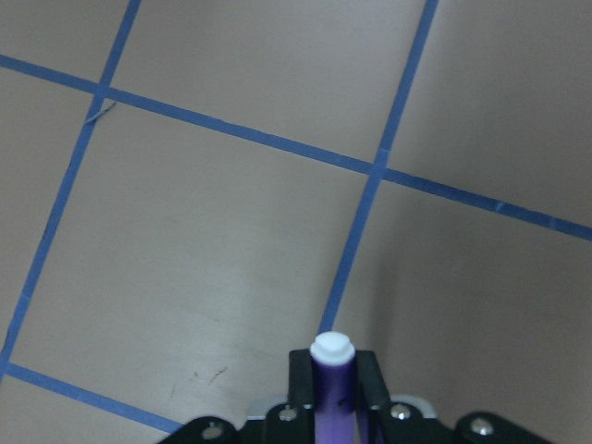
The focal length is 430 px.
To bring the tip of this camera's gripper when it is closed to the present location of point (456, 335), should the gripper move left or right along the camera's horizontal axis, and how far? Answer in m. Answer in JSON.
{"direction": "right", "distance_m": 0.110}

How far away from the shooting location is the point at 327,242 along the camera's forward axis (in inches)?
13.46

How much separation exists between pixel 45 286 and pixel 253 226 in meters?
0.178

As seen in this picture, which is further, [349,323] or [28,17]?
[28,17]

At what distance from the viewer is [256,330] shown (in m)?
0.339

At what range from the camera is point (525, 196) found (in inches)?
13.29

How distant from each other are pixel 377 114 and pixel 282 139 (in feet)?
0.263

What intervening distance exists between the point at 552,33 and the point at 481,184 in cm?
13.8

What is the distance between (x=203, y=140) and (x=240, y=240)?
0.290 feet

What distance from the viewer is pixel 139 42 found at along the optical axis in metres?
0.363

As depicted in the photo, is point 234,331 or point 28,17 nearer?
point 234,331

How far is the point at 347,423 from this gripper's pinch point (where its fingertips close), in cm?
5.1

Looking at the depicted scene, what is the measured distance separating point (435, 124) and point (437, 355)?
0.183m

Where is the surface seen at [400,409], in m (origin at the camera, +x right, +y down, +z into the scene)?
(0.027, 0.049, 0.114)

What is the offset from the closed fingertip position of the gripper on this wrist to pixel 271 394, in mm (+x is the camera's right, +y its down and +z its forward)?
(-33, 76, 174)

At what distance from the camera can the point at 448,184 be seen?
0.341 meters

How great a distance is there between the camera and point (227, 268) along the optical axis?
1.129 feet

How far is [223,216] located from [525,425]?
0.283m

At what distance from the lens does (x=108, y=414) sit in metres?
0.339

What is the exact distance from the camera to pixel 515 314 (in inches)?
13.02

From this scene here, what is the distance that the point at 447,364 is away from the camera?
330 mm

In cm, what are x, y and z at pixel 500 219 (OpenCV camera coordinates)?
(15.9, -0.3, 33.7)

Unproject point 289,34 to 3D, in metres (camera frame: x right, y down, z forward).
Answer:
(-0.007, -0.158, 0.358)

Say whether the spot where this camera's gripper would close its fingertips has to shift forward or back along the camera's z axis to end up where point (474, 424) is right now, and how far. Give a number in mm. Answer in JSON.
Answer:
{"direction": "back", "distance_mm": 55}

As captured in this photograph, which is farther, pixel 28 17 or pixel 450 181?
pixel 28 17
